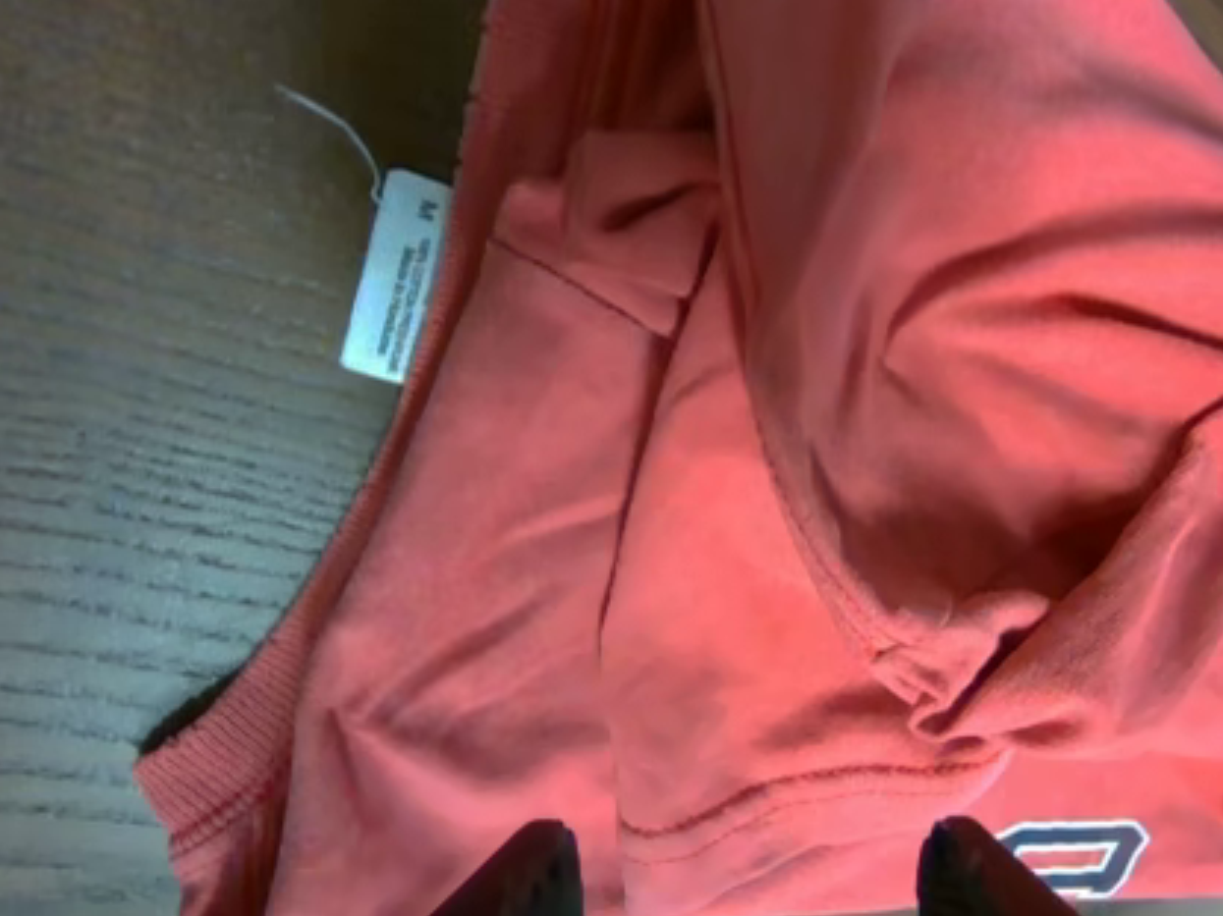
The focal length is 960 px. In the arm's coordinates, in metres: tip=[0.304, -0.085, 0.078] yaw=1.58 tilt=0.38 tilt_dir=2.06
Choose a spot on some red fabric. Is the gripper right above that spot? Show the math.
Red fabric: pixel (696, 561)
Where the gripper would land: (593, 597)
Offset right in the image ≈ 0.017 m
Offset up in the image ≈ 0.007 m
Image right, in the arm's axes = (cos(yaw), sin(yaw)) = (cos(1.58), sin(1.58)) = (-0.009, 1.000)
Image up, in the arm's axes = (-sin(yaw), cos(yaw)) = (-1.000, -0.009)
Move = offset right × image right + offset up × image up = 0.017 × (-0.009, 1.000) + 0.007 × (-1.000, -0.009) = (-0.007, 0.017) m
Target = tip + move = (0.304, -0.085) + (-0.007, 0.017) = (0.297, -0.068) m
Length of the move = √((-0.007)² + 0.017²) = 0.018 m
Lined up (within 0.02 m)? 0.018 < 0.02, so yes
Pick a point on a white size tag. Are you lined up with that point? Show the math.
White size tag: pixel (414, 201)
Where the gripper would land: (593, 597)
Offset right in the image ≈ -0.024 m
Offset up in the image ≈ 0.066 m
Image right, in the arm's axes = (cos(yaw), sin(yaw)) = (cos(1.58), sin(1.58)) = (-0.009, 1.000)
Image up, in the arm's axes = (-sin(yaw), cos(yaw)) = (-1.000, -0.009)
Move = offset right × image right + offset up × image up = -0.024 × (-0.009, 1.000) + 0.066 × (-1.000, -0.009) = (-0.066, -0.025) m
Target = tip + move = (0.304, -0.085) + (-0.066, -0.025) = (0.238, -0.110) m
Length of the move = √((-0.066)² + (-0.025)²) = 0.071 m
Lined up (within 0.02 m)? 0.071 ≥ 0.02, so no
